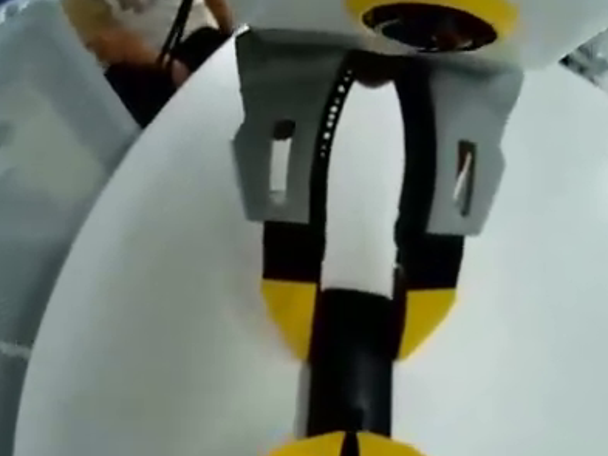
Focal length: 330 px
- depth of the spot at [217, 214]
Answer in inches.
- roughly 7.8 in
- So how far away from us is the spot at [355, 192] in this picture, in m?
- roughly 0.211 m
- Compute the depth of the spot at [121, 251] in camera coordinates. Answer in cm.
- roughly 18.2 cm
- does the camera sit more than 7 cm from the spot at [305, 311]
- yes
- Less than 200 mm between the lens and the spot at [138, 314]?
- yes
